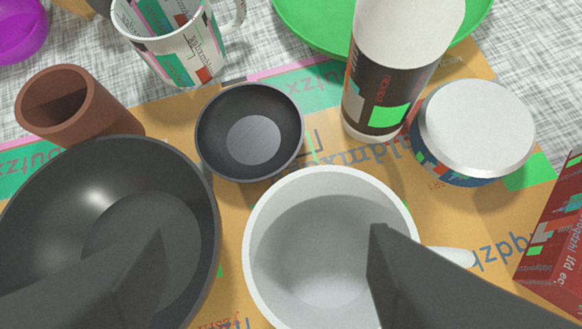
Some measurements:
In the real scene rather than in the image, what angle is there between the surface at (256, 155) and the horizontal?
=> roughly 0 deg
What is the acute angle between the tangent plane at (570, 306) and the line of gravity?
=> roughly 0 deg
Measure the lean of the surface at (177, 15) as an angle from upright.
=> roughly 2 deg
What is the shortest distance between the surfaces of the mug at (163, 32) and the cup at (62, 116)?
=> roughly 1.6 inches
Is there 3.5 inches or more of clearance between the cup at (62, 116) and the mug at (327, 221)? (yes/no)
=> yes
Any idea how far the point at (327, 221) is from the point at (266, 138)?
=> roughly 3.6 inches
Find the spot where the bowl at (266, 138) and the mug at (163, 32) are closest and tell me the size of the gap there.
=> roughly 1.4 inches
